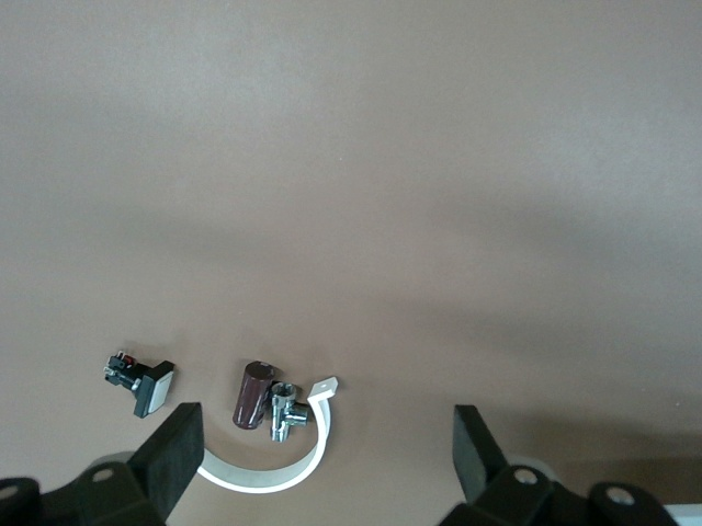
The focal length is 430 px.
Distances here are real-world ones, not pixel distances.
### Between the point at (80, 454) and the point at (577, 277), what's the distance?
Roughly 55.3cm.

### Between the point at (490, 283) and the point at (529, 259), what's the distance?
Roughly 3.9cm.

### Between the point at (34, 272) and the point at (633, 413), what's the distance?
Roughly 59.8cm.

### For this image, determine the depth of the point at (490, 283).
Roughly 37.9cm.

